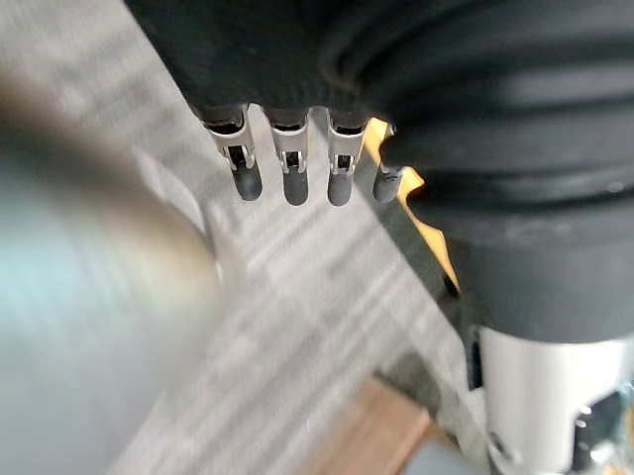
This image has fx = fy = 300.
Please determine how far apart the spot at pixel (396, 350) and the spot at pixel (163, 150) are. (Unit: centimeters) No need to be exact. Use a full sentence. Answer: The vector from the spot at pixel (396, 350) to the spot at pixel (163, 150) has a length of 66 cm.
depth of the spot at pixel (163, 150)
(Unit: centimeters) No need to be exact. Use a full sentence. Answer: From the viewpoint of this photo, the spot at pixel (163, 150) is 52 cm away.
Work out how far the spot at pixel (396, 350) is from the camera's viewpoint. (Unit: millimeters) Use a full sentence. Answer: The camera sees the spot at pixel (396, 350) at a depth of 735 mm.
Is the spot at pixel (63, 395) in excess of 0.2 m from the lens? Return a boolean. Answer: false
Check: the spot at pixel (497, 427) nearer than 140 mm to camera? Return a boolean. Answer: true
